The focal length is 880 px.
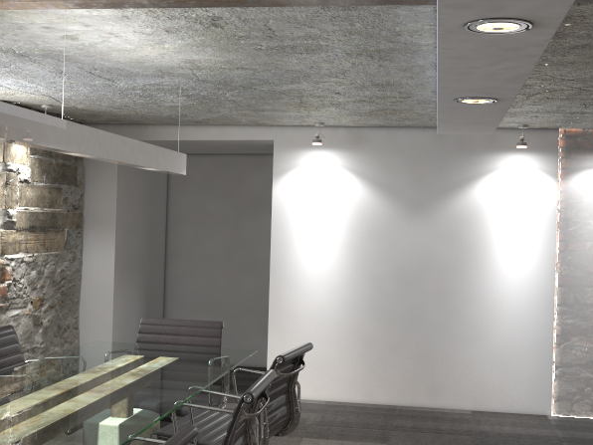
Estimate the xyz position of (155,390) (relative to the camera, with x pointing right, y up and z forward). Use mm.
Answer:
(-558, -666, 3496)

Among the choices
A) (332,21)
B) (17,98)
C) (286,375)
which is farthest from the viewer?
(17,98)

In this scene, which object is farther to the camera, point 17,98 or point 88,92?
point 17,98

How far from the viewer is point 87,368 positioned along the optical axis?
12.9 ft

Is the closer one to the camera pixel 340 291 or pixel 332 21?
pixel 332 21

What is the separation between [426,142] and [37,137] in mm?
4274

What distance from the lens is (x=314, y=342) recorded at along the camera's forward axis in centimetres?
693

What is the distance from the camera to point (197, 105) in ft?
19.2

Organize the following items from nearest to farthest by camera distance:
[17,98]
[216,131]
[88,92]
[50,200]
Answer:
[88,92]
[17,98]
[50,200]
[216,131]

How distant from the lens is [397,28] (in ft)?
11.1

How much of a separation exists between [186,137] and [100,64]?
107 inches

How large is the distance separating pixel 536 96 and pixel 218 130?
284 centimetres

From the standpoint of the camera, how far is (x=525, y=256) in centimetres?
668

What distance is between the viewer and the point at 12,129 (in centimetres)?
280

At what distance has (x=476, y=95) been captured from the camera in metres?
4.14

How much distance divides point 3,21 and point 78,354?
168 cm

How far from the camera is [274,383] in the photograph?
12.6 ft

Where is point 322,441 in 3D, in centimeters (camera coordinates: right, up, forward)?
(17, -139, 564)

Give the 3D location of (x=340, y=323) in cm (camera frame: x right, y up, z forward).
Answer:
(35, -78, 690)

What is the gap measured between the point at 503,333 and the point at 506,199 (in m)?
1.02

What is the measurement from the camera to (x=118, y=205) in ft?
23.8

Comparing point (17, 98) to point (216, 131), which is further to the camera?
point (216, 131)

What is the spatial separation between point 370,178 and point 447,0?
4460 mm
